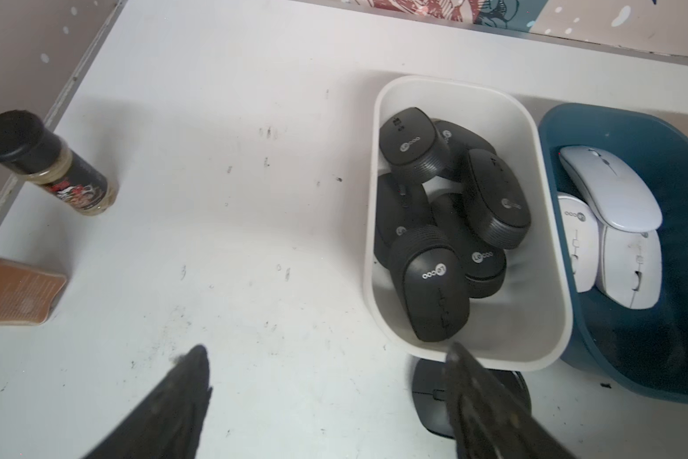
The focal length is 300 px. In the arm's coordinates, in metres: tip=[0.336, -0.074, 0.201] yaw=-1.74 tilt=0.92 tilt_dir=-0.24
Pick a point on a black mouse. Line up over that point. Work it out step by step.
Black mouse: pixel (402, 212)
Where the gripper would land: (306, 345)
Error right in the image ~ 0.089 m
Error up in the image ~ 0.108 m
Image right, in the arm's axes = (cos(yaw), sin(yaw)) = (cos(-1.74), sin(-1.74)) = (-0.168, -0.986)
Image up, in the arm's axes = (-sin(yaw), cos(yaw)) = (0.986, -0.168)
Move = error right * image right + error up * image up = 0.089 * (-0.168, -0.986) + 0.108 * (0.986, -0.168) = (0.092, -0.106) m
Goal = tip + move = (0.336, -0.074) + (0.092, -0.106) = (0.428, -0.180) m
Length of the move = sqrt(0.092**2 + (-0.106)**2) = 0.140 m
Lined up already (within 0.02 m)? 0.140 >= 0.02, so no
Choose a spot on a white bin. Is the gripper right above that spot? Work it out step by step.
White bin: pixel (517, 331)
Where the gripper would land: (306, 345)
Error right in the image ~ 0.182 m
Error up in the image ~ 0.010 m
Image right, in the arm's axes = (cos(yaw), sin(yaw)) = (cos(-1.74), sin(-1.74)) = (-0.168, -0.986)
Image up, in the arm's axes = (-sin(yaw), cos(yaw)) = (0.986, -0.168)
Move = error right * image right + error up * image up = 0.182 * (-0.168, -0.986) + 0.010 * (0.986, -0.168) = (-0.021, -0.181) m
Goal = tip + move = (0.336, -0.074) + (-0.021, -0.181) = (0.315, -0.255) m
Length of the move = sqrt((-0.021)**2 + (-0.181)**2) = 0.182 m
Lined up (within 0.02 m)? 0.182 >= 0.02, so no
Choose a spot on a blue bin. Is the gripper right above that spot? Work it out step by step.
Blue bin: pixel (675, 350)
Where the gripper would land: (306, 345)
Error right in the image ~ 0.346 m
Error up in the image ~ -0.005 m
Image right, in the arm's axes = (cos(yaw), sin(yaw)) = (cos(-1.74), sin(-1.74)) = (-0.168, -0.986)
Image up, in the arm's axes = (-sin(yaw), cos(yaw)) = (0.986, -0.168)
Move = error right * image right + error up * image up = 0.346 * (-0.168, -0.986) + (-0.005) * (0.986, -0.168) = (-0.063, -0.340) m
Goal = tip + move = (0.336, -0.074) + (-0.063, -0.340) = (0.273, -0.414) m
Length of the move = sqrt((-0.063)**2 + (-0.340)**2) = 0.346 m
Lined up (within 0.02 m)? 0.346 >= 0.02, so no
